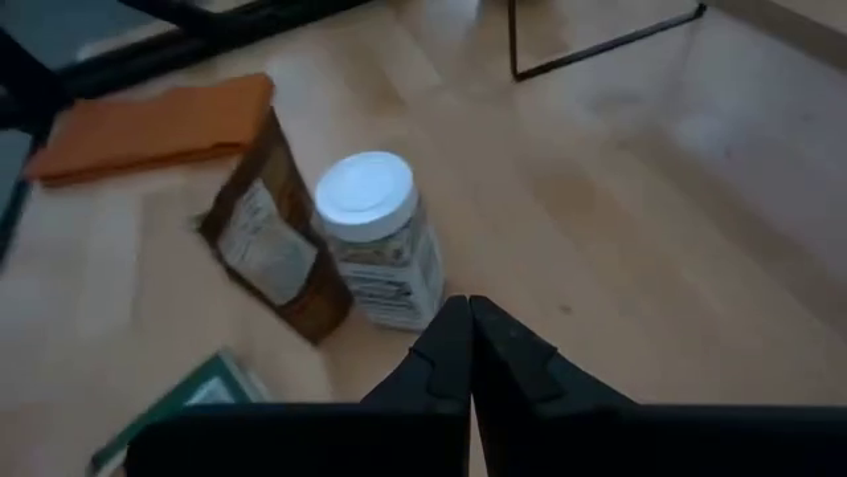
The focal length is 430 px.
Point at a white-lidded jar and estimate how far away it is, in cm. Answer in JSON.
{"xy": [368, 204], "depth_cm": 18.8}
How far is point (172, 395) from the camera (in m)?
0.23
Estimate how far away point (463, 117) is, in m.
0.38
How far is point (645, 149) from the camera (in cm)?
32.2
